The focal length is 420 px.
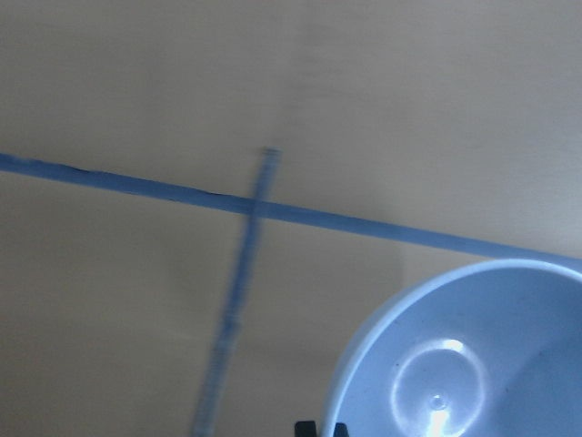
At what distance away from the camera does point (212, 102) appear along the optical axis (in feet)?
0.83

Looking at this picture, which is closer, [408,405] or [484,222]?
[408,405]

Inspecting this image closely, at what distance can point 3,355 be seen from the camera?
0.23m

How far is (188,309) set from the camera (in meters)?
0.25

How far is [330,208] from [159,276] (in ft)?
0.36

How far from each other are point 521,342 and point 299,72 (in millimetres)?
190

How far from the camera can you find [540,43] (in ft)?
0.94

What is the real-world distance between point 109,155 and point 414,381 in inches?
7.91

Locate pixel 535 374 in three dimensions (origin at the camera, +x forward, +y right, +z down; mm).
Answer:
(194, 112, 71)

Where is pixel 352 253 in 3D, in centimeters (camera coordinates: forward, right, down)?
(25.9, 3.7, 2.0)

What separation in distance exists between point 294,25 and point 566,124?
0.646ft

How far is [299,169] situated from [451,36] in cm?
13.5

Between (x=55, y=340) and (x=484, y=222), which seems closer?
(x=55, y=340)

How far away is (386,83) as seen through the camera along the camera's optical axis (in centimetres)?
26.9

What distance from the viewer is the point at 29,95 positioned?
0.23 metres

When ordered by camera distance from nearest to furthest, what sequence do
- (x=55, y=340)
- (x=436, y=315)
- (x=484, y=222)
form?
(x=436, y=315) < (x=55, y=340) < (x=484, y=222)

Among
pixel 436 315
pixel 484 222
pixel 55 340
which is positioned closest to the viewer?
pixel 436 315

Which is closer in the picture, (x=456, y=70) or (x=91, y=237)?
(x=91, y=237)

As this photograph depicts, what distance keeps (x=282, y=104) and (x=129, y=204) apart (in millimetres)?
108

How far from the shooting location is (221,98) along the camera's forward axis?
0.25 metres

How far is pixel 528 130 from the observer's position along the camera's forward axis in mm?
284

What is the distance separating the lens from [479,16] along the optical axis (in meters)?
0.28

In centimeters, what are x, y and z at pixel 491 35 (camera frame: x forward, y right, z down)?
(28.1, 13.3, -12.3)
